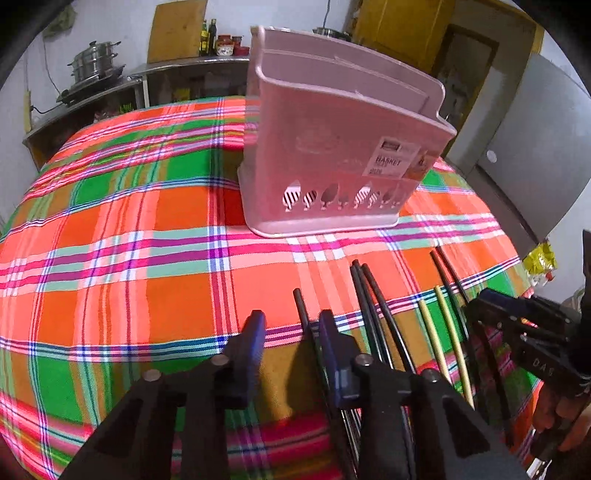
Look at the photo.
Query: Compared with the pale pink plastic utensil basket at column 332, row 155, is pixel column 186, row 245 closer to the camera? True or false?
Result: False
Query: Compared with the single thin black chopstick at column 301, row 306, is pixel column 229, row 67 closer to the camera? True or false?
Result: False
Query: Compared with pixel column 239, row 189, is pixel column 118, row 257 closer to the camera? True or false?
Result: True
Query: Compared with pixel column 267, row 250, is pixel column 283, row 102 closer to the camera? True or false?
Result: True
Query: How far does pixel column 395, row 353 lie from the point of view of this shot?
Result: 0.131m
